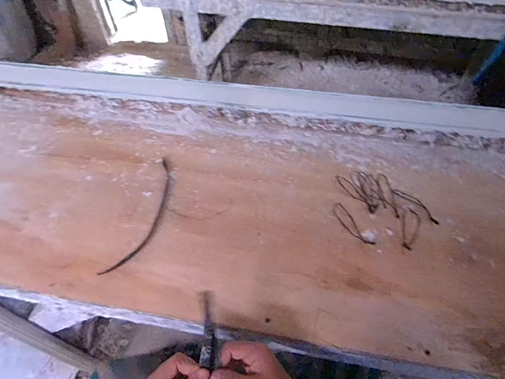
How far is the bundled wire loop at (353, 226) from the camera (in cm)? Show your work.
Edge pixels: (333, 205), (374, 245)
True size ≈ 11.0 cm
Size in pixels = √((374 - 333)² + (245 - 205)²) = 57 px
Focal length ≈ 310 px
Depth = focal length · true size / size in pixels = 310 · 11.0 / 57 = 59.8 cm
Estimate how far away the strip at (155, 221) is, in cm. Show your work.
Edge pixels: (167, 159), (101, 274)
True size ≈ 25.9 cm
Size in pixels = √((167 - 101)² + (274 - 159)²) = 133 px
Depth = focal length · true size / size in pixels = 310 · 25.9 / 133 = 60.4 cm
